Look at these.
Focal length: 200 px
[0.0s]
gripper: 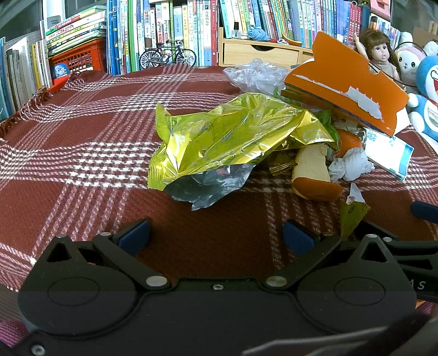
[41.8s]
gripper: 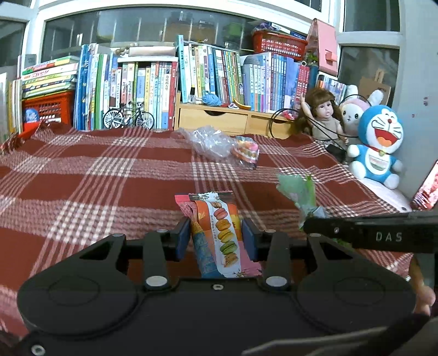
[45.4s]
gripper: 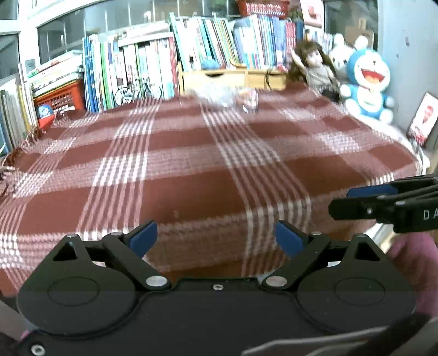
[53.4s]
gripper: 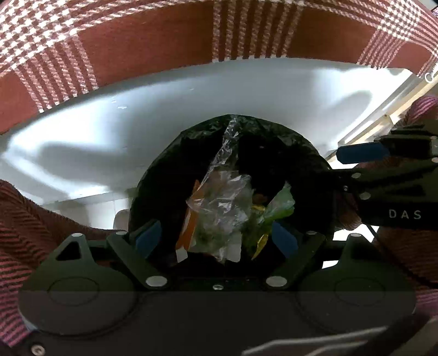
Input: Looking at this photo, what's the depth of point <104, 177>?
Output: 20.1 in or so.
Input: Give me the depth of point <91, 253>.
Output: 2.8 in, roughly.
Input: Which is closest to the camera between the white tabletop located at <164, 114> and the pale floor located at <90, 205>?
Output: That would be the white tabletop.
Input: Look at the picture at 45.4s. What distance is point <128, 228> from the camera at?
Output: 8.0 in from the camera.
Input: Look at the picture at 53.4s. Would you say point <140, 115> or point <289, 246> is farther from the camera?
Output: Point <140, 115>, it's more distant.
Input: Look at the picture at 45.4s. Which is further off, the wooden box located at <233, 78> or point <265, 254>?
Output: The wooden box located at <233, 78> is more distant.
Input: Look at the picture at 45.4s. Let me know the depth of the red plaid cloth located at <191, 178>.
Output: It's roughly 10.9 in from the lens.
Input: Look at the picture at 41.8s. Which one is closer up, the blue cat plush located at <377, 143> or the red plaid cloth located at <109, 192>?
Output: The red plaid cloth is closer.
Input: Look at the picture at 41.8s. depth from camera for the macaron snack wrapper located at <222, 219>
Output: About 5.8 in from the camera.
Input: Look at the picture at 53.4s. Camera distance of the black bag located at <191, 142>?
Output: 11.7 in, roughly.
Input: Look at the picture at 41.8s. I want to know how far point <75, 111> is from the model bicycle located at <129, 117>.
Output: It comes to 7.9 in.
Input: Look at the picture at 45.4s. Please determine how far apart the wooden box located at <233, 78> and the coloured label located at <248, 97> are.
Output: Approximately 11.9 in.
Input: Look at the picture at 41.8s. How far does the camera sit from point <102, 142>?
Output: Its depth is about 18.3 in.
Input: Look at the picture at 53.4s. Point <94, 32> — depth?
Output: Close to 4.7 in.
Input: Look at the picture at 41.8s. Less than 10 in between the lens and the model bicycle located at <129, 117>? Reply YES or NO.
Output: NO
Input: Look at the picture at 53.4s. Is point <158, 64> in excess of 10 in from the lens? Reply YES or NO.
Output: NO
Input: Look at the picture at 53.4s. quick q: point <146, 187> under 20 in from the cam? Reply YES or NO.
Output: YES
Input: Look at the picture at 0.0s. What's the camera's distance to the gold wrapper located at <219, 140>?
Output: Roughly 6.3 in.
